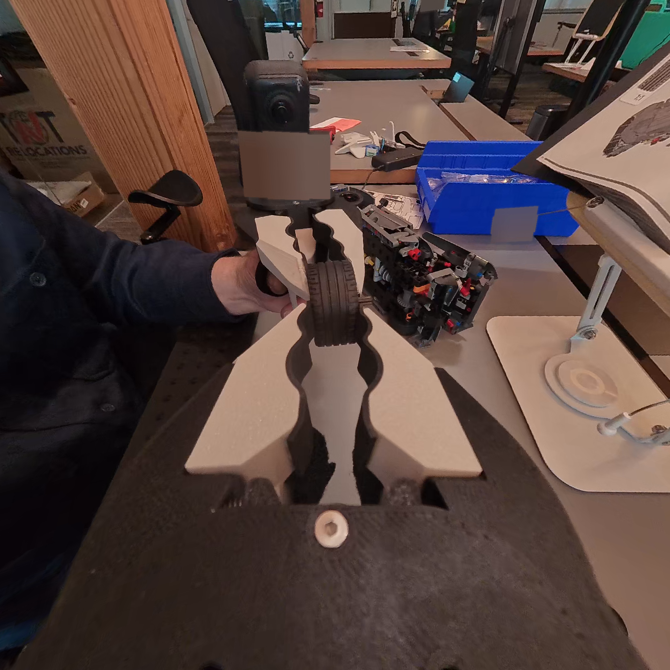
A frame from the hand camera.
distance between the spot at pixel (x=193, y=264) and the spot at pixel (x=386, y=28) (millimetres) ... 7170
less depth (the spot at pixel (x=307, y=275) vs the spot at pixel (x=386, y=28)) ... spot at pixel (x=307, y=275)
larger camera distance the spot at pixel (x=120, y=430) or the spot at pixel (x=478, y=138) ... spot at pixel (x=478, y=138)
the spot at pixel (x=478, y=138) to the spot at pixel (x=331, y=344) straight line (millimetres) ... 1004
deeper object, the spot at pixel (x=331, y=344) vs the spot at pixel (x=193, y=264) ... spot at pixel (x=193, y=264)
